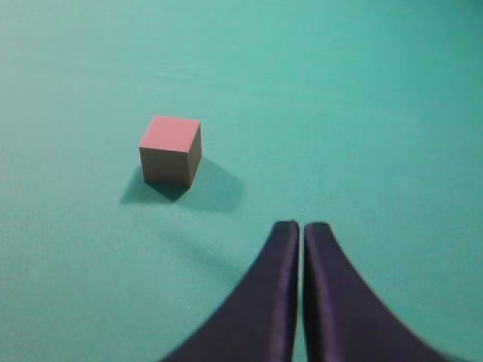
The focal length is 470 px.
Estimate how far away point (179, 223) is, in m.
0.272
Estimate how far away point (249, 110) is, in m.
0.358
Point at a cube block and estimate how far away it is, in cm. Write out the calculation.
Position in the image: (171, 150)
Endpoints: (163, 184), (177, 117)
Size in the image = √((177 − 163)² + (184 − 117)²) = 68 px
Real size ≈ 4.3 cm
Depth = focal length × real size ÷ size in the image = 470 × 4.3 ÷ 68 = 29.7 cm
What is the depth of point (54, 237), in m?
0.261
